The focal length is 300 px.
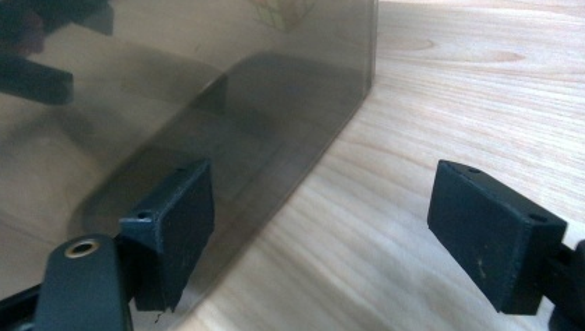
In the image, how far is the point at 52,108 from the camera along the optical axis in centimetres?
6.8

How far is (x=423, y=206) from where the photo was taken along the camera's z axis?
0.135m

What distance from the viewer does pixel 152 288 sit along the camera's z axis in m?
0.067

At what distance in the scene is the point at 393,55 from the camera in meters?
0.208

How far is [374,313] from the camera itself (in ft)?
0.374

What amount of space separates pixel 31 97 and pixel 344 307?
0.117 metres

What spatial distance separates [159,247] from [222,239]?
0.086 metres

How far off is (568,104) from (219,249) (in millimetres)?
184

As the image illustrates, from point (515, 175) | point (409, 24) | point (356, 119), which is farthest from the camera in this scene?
point (409, 24)

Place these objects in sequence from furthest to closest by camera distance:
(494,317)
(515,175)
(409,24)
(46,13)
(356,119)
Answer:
1. (409,24)
2. (356,119)
3. (515,175)
4. (494,317)
5. (46,13)

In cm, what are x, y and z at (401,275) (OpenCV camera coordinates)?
(4.3, 4.4, 12.0)

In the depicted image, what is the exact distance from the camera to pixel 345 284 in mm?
123

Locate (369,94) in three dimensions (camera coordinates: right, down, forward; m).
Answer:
(0.048, -0.045, 0.190)

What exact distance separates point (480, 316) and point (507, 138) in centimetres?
8.5

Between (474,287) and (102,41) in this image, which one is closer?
(102,41)

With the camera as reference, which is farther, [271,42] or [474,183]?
[271,42]

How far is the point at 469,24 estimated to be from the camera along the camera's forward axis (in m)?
0.206

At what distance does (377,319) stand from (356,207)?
0.049 meters

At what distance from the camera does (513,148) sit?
5.52 inches

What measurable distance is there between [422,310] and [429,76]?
0.136 metres

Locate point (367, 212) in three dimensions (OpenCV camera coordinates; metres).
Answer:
(0.035, 0.022, 0.140)

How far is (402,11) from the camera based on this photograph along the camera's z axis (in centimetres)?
23.9

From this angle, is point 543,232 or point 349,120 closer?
point 543,232
